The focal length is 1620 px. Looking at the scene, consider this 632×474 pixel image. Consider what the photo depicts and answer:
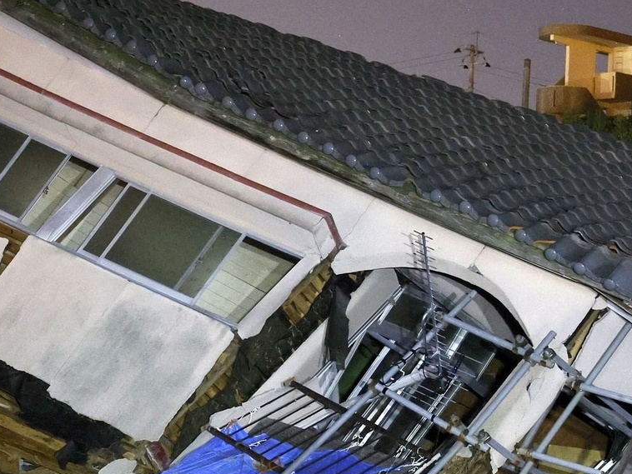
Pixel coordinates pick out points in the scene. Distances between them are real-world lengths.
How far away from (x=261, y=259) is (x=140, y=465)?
2.50 meters

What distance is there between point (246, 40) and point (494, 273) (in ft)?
22.9

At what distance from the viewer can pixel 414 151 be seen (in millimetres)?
17027

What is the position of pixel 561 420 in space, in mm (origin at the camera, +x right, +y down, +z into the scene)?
(2326, 1739, 15324)

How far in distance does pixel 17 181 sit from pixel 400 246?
4.21 meters

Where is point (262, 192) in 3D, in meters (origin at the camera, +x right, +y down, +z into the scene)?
(-0.53, -0.44, 15.94)

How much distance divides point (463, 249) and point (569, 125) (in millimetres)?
8751

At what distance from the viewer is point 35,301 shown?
1638 centimetres

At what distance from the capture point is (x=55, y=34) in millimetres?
15935

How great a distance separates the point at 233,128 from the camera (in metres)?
15.8

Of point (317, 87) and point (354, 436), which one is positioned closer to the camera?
point (354, 436)

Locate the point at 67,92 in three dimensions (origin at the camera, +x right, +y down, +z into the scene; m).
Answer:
(-2.52, -1.46, 16.36)

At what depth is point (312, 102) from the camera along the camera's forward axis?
1753 centimetres

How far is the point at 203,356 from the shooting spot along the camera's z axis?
1600cm

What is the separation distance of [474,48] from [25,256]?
5890 centimetres

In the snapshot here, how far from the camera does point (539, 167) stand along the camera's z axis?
19.0m

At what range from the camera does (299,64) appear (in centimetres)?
2063

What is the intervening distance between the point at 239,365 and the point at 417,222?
2260mm

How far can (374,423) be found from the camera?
1624 cm

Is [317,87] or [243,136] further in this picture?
[317,87]

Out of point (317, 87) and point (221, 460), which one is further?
point (317, 87)
